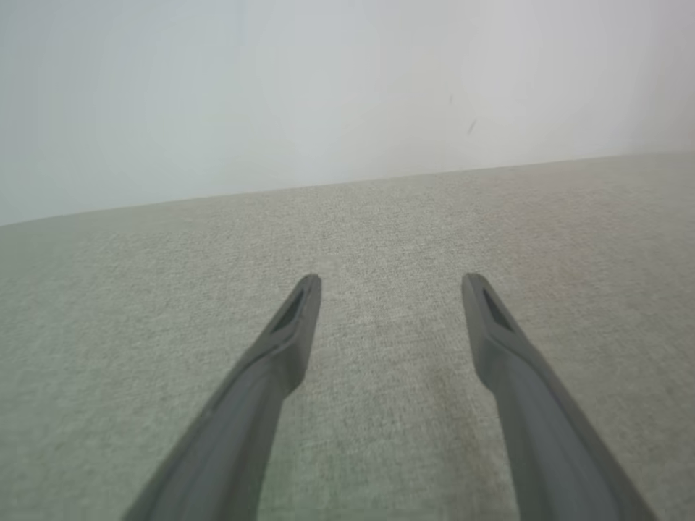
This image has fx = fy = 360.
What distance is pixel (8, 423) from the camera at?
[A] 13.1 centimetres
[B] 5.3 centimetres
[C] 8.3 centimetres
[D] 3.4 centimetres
A

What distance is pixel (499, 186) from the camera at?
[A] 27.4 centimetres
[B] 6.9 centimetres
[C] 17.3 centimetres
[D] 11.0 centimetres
A

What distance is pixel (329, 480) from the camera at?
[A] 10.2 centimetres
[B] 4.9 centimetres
A

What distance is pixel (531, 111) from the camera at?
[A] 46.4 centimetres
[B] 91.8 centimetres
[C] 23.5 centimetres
A

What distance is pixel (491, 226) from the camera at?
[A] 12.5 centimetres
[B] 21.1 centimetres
B

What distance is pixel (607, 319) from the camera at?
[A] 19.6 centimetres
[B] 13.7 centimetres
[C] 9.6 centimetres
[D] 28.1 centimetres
B

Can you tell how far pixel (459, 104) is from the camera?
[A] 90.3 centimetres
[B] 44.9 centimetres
B

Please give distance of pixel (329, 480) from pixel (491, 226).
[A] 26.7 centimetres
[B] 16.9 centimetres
B

